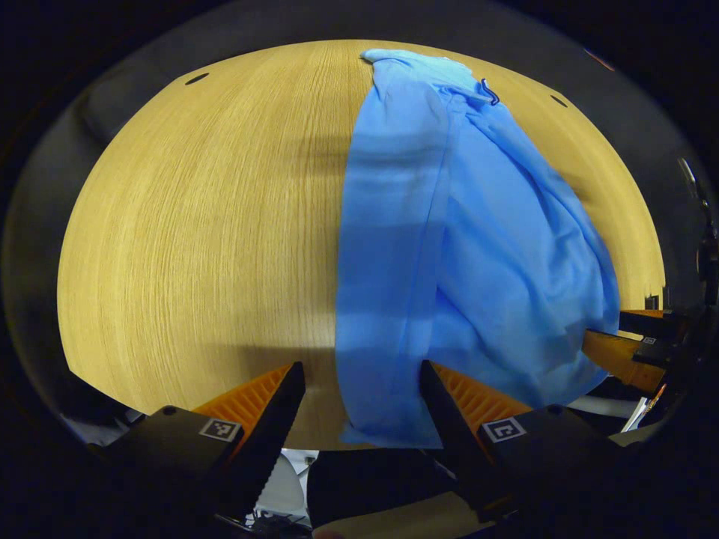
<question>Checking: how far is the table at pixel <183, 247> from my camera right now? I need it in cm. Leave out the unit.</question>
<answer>14.9</answer>
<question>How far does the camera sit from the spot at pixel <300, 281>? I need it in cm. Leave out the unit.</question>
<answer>14.9</answer>
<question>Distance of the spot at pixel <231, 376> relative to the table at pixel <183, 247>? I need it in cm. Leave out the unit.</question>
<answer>11.6</answer>
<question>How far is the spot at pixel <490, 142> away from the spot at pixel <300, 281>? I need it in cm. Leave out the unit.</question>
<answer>21.5</answer>
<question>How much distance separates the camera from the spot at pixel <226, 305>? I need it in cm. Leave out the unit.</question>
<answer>14.5</answer>
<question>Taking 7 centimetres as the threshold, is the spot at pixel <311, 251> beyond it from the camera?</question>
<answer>yes</answer>
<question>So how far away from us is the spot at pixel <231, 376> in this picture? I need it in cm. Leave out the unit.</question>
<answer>13.9</answer>
